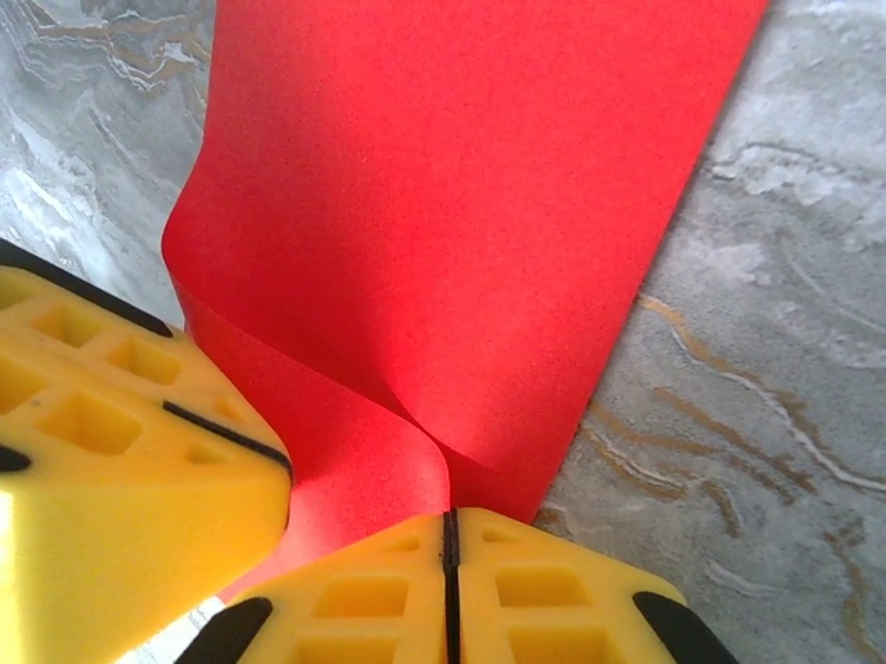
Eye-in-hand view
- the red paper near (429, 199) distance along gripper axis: 1.9 cm
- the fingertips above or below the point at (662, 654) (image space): above
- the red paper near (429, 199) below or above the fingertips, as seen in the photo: above
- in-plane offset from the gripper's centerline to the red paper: 0.3 cm left and 5.4 cm up
